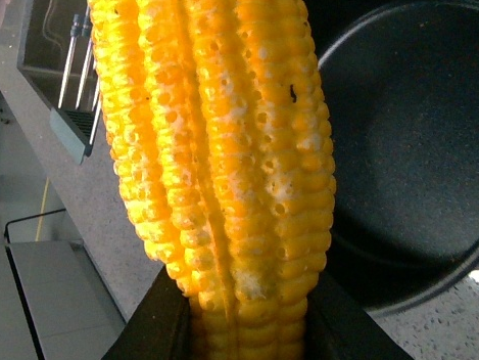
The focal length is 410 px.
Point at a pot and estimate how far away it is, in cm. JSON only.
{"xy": [412, 1], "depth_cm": 22.2}
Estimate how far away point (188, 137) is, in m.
0.072
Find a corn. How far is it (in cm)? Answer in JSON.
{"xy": [214, 110], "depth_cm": 7.0}
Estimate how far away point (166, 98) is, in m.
0.072
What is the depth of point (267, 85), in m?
0.071
